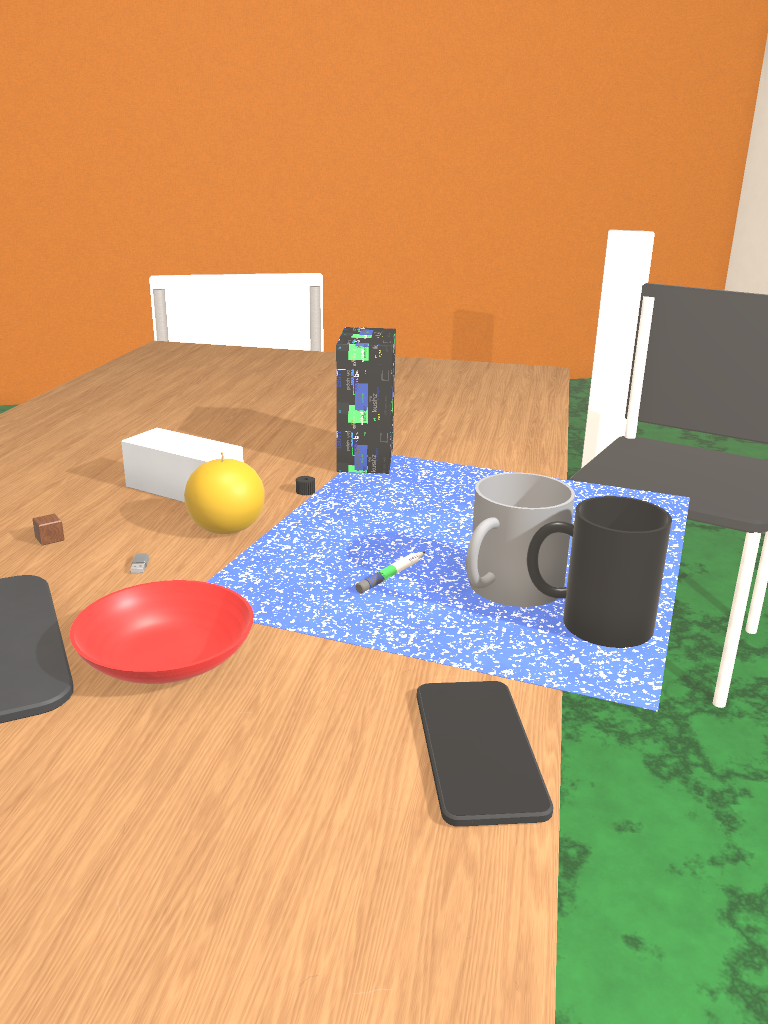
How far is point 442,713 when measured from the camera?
63.6cm

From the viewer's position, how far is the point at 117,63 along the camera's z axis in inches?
142.17

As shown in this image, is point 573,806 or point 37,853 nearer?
point 37,853

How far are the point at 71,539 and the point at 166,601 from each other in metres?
0.212

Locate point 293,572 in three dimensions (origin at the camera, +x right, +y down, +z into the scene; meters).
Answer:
(-0.088, 0.059, 0.852)

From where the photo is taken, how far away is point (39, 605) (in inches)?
30.10

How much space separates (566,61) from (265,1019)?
437.4 centimetres

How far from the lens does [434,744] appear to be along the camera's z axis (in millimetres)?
603

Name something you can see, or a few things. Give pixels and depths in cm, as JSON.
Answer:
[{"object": "bowl", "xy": [162, 630], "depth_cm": 74.2}, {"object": "mug", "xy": [516, 535], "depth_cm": 77.2}]

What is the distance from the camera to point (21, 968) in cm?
44.6

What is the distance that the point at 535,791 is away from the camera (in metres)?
0.562

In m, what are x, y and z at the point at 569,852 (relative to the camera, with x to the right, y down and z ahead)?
(0.331, 0.608, 1.570)

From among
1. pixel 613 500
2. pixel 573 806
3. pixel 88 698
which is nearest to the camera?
pixel 88 698

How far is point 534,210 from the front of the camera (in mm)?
4262

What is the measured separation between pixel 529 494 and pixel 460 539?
111 millimetres

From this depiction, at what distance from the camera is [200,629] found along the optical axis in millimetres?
742

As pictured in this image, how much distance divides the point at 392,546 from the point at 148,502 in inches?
11.74
